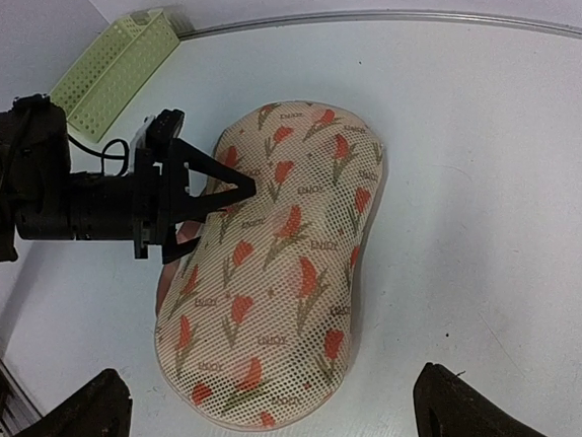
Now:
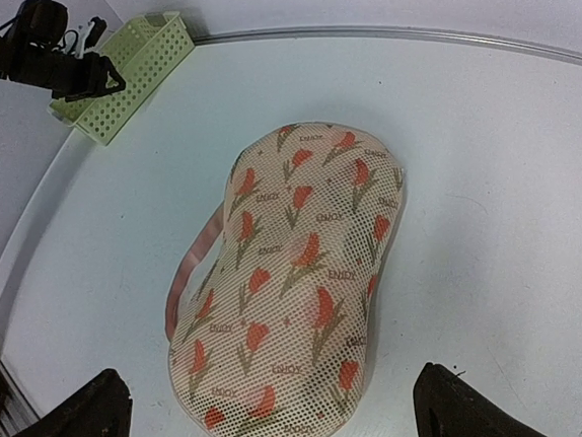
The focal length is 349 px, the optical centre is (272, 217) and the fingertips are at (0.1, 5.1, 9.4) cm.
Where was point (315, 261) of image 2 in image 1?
[297, 231]
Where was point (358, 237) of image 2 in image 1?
[339, 209]
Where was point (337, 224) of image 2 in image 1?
[318, 196]
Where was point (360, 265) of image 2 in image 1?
[342, 235]
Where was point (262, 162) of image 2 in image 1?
[243, 140]
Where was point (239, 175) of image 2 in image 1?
[222, 153]
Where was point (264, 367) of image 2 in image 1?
[249, 339]
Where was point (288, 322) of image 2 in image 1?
[272, 293]
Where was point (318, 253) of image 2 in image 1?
[300, 224]
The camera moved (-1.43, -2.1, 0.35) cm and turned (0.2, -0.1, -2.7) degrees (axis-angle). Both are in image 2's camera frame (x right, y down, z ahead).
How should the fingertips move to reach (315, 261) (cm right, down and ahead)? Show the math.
In image 1: (297, 231)
Lens distortion: small
Corrected for the turn = (297, 231) rotated by (-0.2, 0.1, 2.7) degrees = (297, 233)
Parallax in y = 233 - 261 = -28 px
Pixels from centre = 233 - 217 = 16 px
Depth = (focal length * move down - pixels from centre * move ahead) / parallax = (349 * (-2.1) - 16 * 0.35) / (-28) = (-732.9 - 5.6) / (-28) = -738.5 / (-28) = 26.4 cm
Right of the camera = (x - centre x) * depth / focal length = (315 - 272) * 26.4 / 349 = 3.3 cm
Down from the camera = (y - centre y) * depth / focal length = (261 - 217) * 26.4 / 349 = 3.3 cm
Offset = (right, down, depth) - fingertips = (3.3, 3.3, 26.4) - (0.1, 5.1, 9.4) = (3.2, -1.8, 17.0) cm
Would closing now pinch that exact spot? no
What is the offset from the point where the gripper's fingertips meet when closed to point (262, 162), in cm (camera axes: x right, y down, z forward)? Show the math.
In image 1: (243, 140)
Lens distortion: small
Corrected for the turn = (243, 140) rotated by (-0.2, 0.1, 2.7) degrees = (247, 140)
Parallax in y = 140 - 162 = -22 px
Pixels from centre = 140 - 217 = -77 px
Depth = (focal length * move down - pixels from centre * move ahead) / parallax = (349 * (-2.1) - (-77) * 0.35) / (-22) = (-732.9 - (-26.95)) / (-22) = -705.95 / (-22) = 32.1 cm
Right of the camera = (x - centre x) * depth / focal length = (262 - 272) * 32.1 / 349 = -0.9 cm
Down from the camera = (y - centre y) * depth / focal length = (162 - 217) * 32.1 / 349 = -5.1 cm
Offset = (right, down, depth) - fingertips = (-0.9, -5.1, 32.1) - (0.1, 5.1, 9.4) = (-1.0, -10.2, 22.7) cm
Would closing now pinch that exact spot? no
